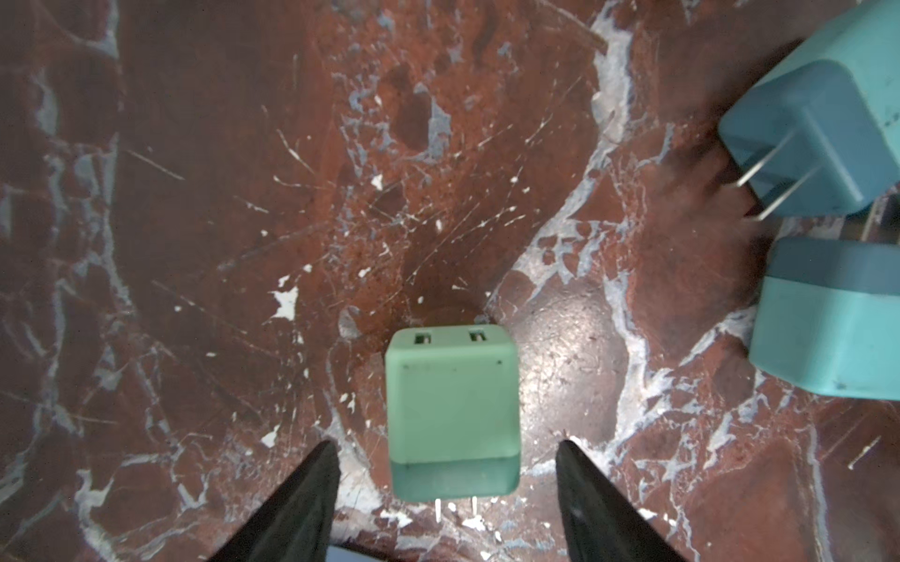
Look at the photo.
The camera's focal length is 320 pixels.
distance left right from fingers to the mint-green USB charger plug at pixel [453, 404]?
Answer: Right: 0.2 cm
the move, not forward, that aims the claw at the teal plug at pixel [823, 131]?
A. right: 10.3 cm, down: 8.3 cm
B. right: 10.3 cm, up: 8.3 cm
C. left: 10.3 cm, up: 8.3 cm
D. left: 10.3 cm, down: 8.3 cm
Answer: B
distance camera the teal plug at pixel [823, 131]
A. 4.2 cm
B. 8.6 cm
Answer: B
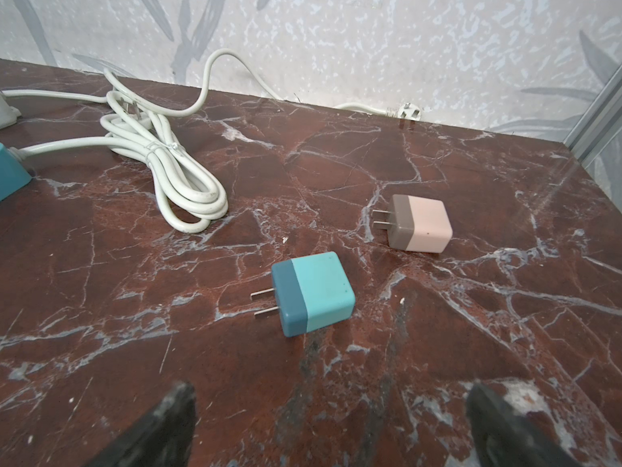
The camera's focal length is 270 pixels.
distance left right from fingers to the blue plug at pixel [313, 293]?
Answer: Left: 0.7 cm
distance camera the blue plug at pixel [313, 293]
A. 6.0 cm
B. 3.6 cm
C. 9.9 cm
D. 16.5 cm
Answer: D
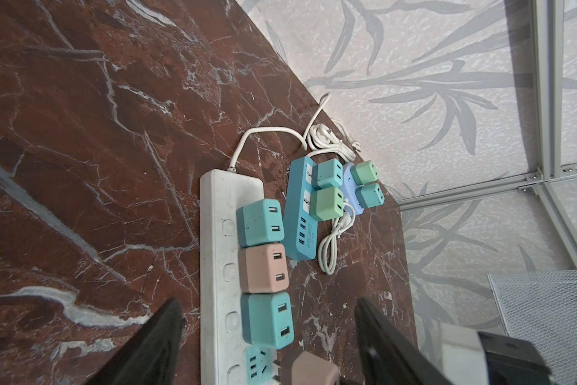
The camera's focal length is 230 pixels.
distance left right from fingers to the pink-beige plug at pixel [313, 369]?
A. left: 3.8 cm
B. right: 3.8 cm
Answer: B
distance camera the pink-beige plug at pixel [313, 369]
A. 19.1 cm
B. 10.1 cm
Answer: A
